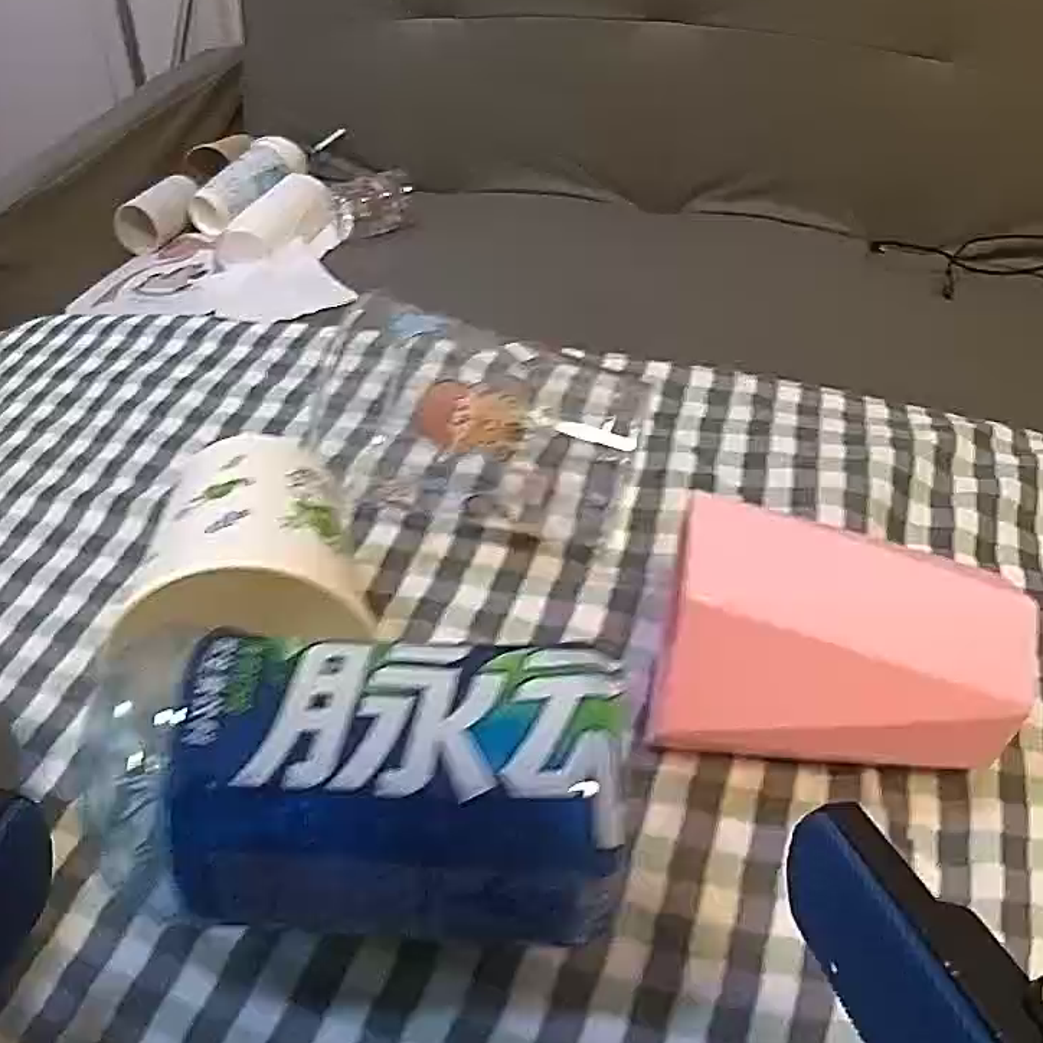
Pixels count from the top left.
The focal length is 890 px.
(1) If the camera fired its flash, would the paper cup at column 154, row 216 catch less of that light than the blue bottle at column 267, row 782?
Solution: yes
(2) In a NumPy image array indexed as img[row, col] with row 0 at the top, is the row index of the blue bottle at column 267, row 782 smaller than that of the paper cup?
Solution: no
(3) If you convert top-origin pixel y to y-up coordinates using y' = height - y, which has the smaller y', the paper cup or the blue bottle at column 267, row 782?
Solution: the blue bottle
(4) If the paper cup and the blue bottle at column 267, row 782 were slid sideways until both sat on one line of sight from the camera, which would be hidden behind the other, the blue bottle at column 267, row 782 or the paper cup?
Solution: the paper cup
